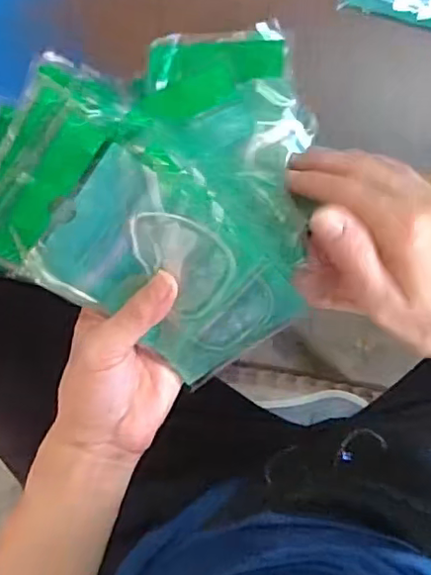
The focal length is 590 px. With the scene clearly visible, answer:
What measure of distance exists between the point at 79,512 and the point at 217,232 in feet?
0.65

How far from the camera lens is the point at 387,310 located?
311 millimetres

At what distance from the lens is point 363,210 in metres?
0.32

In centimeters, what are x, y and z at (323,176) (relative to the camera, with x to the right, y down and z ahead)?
(6.4, -6.5, 34.4)

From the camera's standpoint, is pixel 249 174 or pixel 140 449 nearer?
pixel 249 174

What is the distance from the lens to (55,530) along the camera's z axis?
1.248 feet

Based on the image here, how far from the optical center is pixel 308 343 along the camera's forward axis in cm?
110.7

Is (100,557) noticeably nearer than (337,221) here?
No

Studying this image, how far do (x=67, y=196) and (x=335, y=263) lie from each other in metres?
0.15

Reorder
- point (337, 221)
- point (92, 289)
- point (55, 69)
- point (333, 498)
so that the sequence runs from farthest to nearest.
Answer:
point (333, 498) → point (92, 289) → point (55, 69) → point (337, 221)

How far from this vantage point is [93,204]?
0.34 meters

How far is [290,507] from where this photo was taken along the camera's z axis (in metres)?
0.48

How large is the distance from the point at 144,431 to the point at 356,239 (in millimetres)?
186

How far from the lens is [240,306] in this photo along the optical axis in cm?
35.5

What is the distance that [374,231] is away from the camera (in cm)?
31.3

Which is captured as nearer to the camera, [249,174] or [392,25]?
[249,174]

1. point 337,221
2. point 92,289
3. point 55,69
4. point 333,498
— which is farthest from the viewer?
point 333,498

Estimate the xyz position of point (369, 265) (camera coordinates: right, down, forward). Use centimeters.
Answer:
(8.2, -1.2, 30.9)

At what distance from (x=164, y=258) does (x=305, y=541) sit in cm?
22.0

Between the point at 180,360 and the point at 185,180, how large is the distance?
0.12 meters

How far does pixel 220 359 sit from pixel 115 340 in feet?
0.23

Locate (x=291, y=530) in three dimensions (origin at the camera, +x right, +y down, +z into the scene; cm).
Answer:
(5.5, 17.4, 43.1)

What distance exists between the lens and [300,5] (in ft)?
1.31
